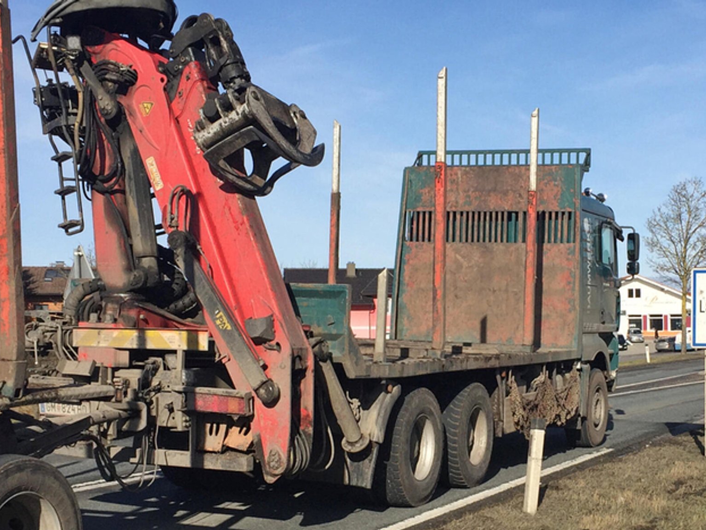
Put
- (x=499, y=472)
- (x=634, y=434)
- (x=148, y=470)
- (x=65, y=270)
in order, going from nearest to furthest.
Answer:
(x=148, y=470)
(x=499, y=472)
(x=634, y=434)
(x=65, y=270)

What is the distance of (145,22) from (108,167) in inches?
47.7

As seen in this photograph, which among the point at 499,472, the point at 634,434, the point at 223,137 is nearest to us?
the point at 223,137

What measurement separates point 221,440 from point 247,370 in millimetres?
604

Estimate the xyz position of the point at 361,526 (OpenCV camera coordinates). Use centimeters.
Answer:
(7, 213, 765)

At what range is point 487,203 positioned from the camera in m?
12.2

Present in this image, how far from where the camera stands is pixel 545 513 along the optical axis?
313 inches

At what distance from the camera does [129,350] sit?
268 inches

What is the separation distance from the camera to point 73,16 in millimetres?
7273

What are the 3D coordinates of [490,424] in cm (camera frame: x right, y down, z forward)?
(146, 170, 991)

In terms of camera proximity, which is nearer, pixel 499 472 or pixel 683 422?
pixel 499 472

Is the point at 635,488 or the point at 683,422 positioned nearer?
the point at 635,488

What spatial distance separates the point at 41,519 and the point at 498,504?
4.50 m

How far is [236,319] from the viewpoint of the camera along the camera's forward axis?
6898 mm

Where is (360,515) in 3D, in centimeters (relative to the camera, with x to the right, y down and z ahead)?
(6, 216, 810)

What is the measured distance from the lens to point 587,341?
40.6 ft

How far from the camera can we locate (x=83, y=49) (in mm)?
7310

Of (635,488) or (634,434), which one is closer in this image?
(635,488)

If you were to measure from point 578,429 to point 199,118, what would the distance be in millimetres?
7525

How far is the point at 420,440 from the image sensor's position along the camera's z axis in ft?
28.5

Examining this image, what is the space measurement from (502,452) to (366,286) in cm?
3602

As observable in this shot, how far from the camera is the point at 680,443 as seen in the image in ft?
40.9

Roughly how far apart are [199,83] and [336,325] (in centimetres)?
217
